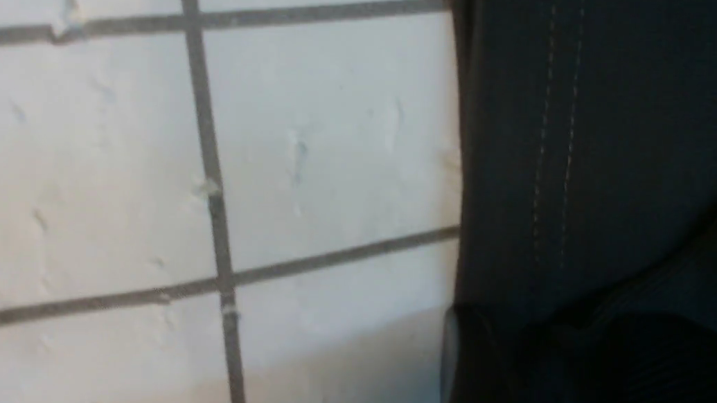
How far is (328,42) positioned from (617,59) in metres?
0.056

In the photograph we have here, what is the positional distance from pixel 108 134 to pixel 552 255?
3.25 inches

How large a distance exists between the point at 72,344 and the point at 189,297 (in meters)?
0.019

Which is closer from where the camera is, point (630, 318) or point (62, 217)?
point (62, 217)

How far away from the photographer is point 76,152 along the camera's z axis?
89 millimetres

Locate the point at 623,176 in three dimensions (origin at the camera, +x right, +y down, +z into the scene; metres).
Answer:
(0.051, -0.005, 0.124)

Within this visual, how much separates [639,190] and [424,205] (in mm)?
46

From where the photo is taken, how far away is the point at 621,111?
0.121 metres

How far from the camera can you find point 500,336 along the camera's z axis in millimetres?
122

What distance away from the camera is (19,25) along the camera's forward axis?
0.082m

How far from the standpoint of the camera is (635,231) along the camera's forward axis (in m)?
0.128

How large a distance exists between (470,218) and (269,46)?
4.8cm

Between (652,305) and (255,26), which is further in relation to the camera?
(652,305)

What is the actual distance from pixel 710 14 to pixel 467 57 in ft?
0.173

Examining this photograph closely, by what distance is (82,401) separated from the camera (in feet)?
0.322

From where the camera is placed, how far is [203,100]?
0.093 meters

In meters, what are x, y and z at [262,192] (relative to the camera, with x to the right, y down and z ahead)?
(-0.015, -0.001, 0.101)

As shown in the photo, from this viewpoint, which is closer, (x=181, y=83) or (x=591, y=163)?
(x=181, y=83)

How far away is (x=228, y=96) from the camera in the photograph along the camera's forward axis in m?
0.095

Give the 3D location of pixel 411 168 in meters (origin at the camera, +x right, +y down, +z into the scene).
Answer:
(0.009, -0.006, 0.109)

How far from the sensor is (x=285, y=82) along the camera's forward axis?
0.320ft
